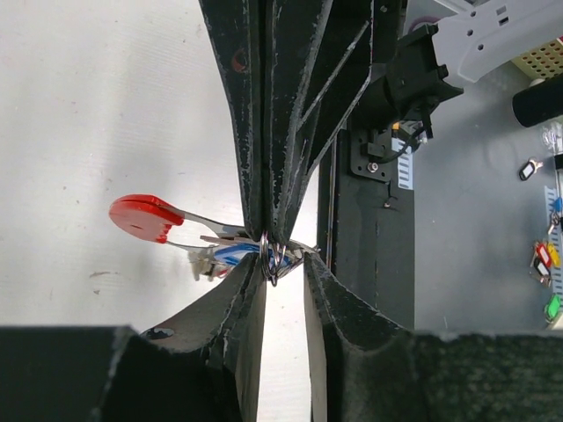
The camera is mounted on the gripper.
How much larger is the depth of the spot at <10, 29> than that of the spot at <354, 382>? Along the viewing axis, the spot at <10, 29> lies beyond the spot at <354, 382> by 31.2 cm.
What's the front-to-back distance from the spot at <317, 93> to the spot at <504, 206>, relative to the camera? The additional distance from the camera to the spot at <504, 206>, beyond the spot at <317, 93>, is 52.3 cm.
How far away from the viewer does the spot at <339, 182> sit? The scene depth at the spot at <339, 182> is 49.9 cm.
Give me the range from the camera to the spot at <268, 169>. The distance from the camera to the spot at <268, 169> is 11.5 cm.
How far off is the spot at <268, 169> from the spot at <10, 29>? The spot at <10, 29> and the spot at <268, 169> are 38.6 cm apart.
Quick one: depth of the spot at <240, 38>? The spot at <240, 38> is at a depth of 10.4 cm.
